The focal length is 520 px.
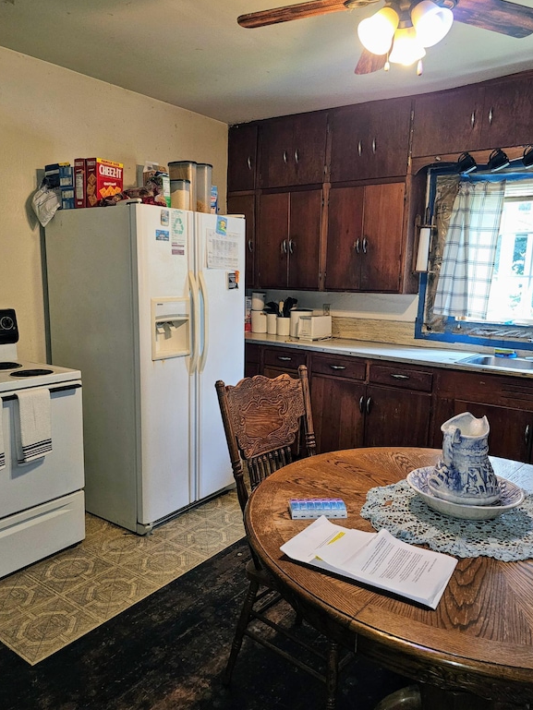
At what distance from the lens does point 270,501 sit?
1386 millimetres

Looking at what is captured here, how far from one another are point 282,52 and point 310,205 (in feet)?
3.99

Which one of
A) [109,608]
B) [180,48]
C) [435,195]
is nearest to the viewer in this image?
[109,608]

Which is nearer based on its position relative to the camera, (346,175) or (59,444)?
(59,444)

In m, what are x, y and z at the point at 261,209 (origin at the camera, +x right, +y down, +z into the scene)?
(-0.03, -1.12, 3.97)

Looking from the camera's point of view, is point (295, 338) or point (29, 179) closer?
point (29, 179)

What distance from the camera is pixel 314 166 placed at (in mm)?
3657

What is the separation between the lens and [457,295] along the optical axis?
3.44 m

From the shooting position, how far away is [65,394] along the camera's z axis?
2429 mm

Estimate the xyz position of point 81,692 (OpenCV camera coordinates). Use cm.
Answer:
(-60, 109, 167)

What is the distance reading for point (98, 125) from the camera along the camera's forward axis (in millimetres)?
3149

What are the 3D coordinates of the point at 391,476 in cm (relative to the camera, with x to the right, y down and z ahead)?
(38, 37, 157)

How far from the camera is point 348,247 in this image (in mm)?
3574

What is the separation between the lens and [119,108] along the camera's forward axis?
10.7ft

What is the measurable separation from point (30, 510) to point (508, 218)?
126 inches

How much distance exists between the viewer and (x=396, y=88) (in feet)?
10.2

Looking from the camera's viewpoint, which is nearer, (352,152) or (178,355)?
(178,355)

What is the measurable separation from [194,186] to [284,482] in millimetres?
2006

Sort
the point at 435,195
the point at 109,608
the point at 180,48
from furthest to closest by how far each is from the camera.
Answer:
1. the point at 435,195
2. the point at 180,48
3. the point at 109,608

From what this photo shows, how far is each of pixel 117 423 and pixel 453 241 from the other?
240 cm

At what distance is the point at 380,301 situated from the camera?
12.5ft

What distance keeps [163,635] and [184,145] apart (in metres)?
3.13

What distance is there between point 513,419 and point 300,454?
1.50 metres
